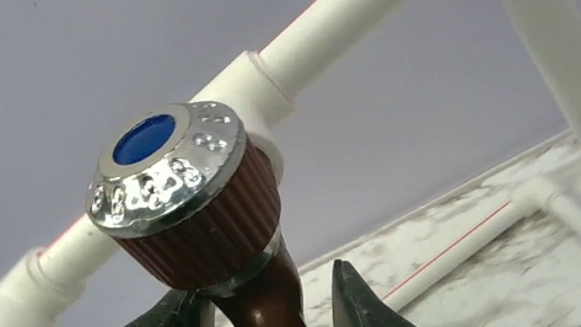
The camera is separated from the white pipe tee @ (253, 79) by 189 mm.
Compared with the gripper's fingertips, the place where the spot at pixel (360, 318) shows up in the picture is lower.
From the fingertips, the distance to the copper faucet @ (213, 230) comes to 56 mm.
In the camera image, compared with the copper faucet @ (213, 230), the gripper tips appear lower.
